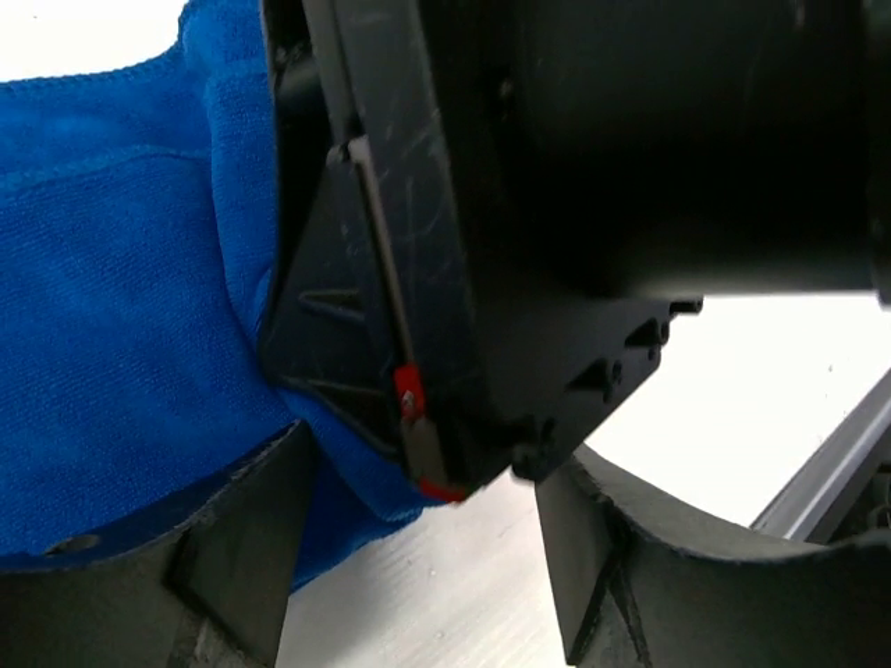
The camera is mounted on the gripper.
<question>Figure out whether the blue cloth at pixel (137, 184) lies left or right of the hand.</question>
<answer>I'd say left.</answer>
<question>What distance along the pointing axis separates the jaws from the blue cloth at pixel (137, 184) in meters?</question>
<answer>It's 0.054 m.</answer>
